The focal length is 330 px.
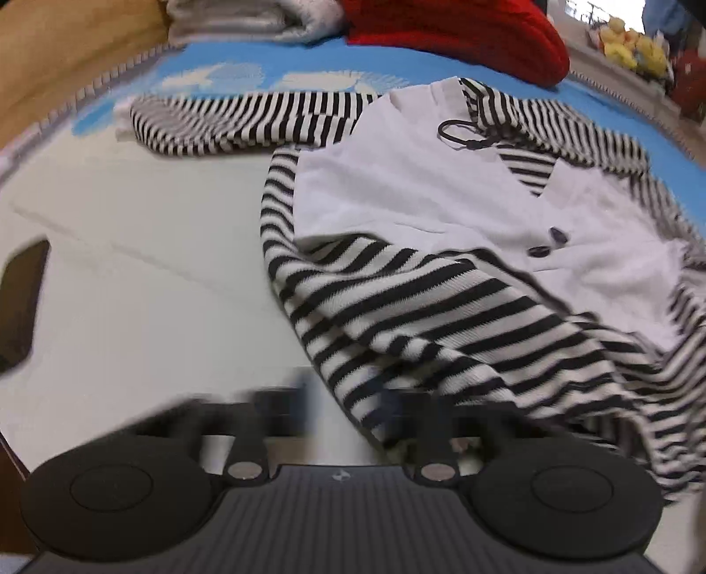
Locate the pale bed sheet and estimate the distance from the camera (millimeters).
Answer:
(146, 309), 217 millimeters

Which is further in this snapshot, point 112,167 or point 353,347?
point 112,167

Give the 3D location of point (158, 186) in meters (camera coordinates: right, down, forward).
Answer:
(-0.202, -0.119, 0.302)

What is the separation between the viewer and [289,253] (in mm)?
214

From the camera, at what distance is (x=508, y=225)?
256mm

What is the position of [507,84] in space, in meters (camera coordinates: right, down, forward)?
(0.376, -0.489, 0.578)

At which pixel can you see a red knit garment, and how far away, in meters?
[449,31], 0.596 meters

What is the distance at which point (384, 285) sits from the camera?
6.89 inches

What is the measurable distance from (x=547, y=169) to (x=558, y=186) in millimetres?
29

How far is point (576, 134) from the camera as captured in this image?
36.0 cm

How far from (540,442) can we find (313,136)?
1.116ft

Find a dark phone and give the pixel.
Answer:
[19, 304]

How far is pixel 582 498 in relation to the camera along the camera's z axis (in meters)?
0.04

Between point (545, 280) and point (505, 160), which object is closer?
point (545, 280)

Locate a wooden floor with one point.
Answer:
(58, 53)

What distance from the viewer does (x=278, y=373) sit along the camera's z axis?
0.640ft

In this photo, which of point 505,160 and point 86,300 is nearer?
point 86,300

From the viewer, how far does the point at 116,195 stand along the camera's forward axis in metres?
0.30

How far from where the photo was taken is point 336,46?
0.65 m

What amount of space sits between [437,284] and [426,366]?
1.75 inches

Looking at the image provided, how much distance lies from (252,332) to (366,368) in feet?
0.27
